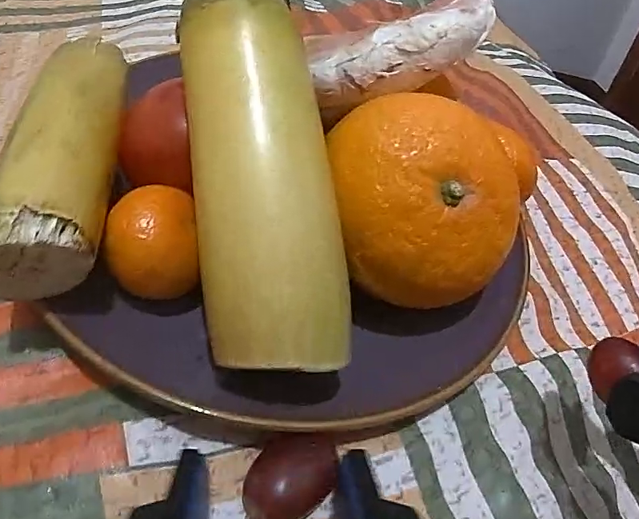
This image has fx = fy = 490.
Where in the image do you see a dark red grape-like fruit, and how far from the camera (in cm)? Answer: (287, 477), 11.1 cm
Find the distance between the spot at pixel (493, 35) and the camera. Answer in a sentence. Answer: That's 43.5 cm.
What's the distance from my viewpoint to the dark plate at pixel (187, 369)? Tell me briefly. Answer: 13.1 cm, roughly.
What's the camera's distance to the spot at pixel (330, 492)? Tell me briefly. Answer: Roughly 12.1 cm.
